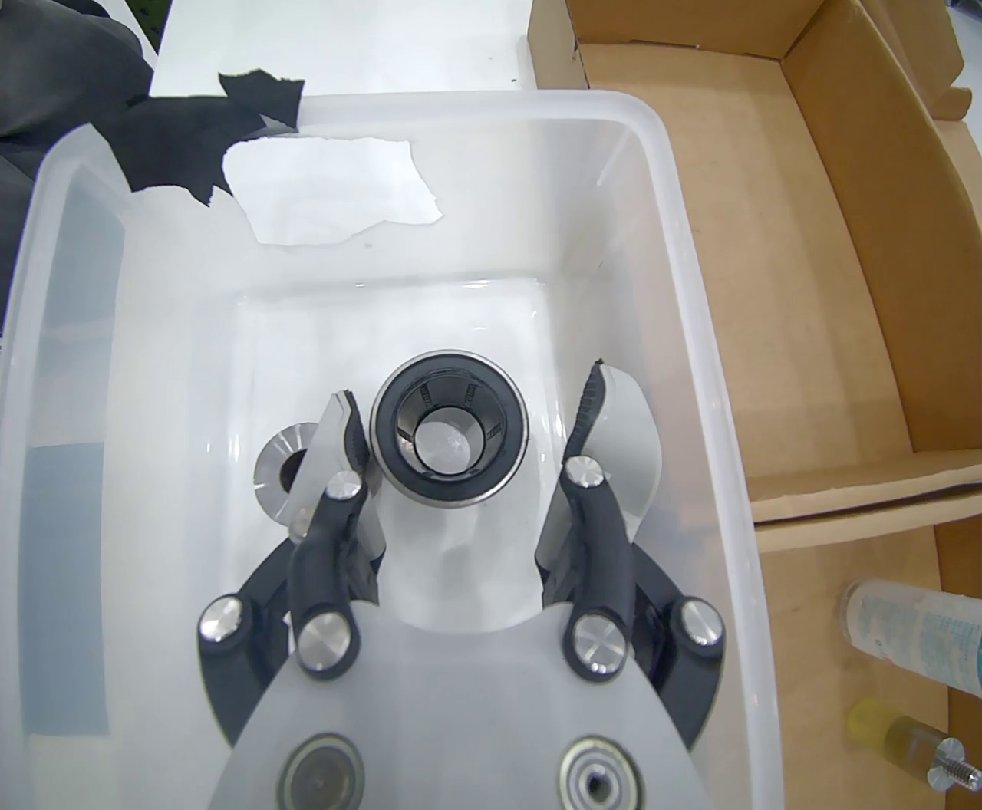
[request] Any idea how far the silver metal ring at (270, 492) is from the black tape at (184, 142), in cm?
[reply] 12.0 centimetres
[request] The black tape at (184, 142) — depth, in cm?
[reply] 11.1 centimetres
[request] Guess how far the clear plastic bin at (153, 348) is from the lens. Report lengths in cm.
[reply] 15.5 centimetres
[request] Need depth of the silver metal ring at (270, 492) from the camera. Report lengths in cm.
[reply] 13.0 centimetres
